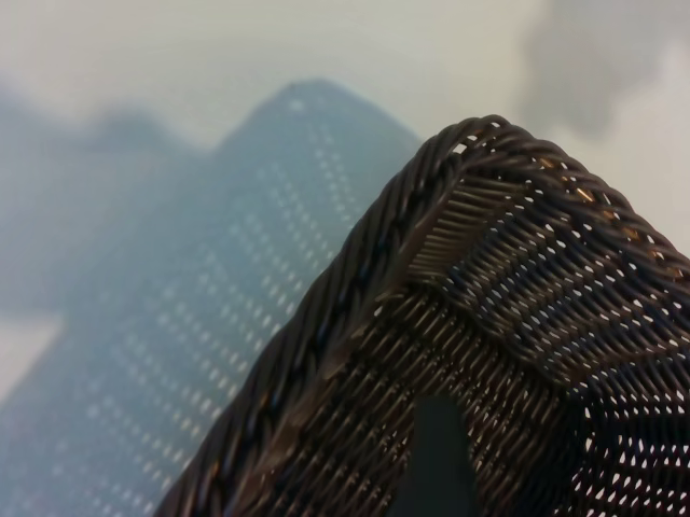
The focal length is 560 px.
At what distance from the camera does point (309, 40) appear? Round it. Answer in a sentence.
Its depth is about 6 inches.
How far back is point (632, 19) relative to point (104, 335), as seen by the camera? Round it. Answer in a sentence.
Point (632, 19) sits 3 inches further back.
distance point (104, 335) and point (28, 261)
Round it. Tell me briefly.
About 1 inch, straight-line.
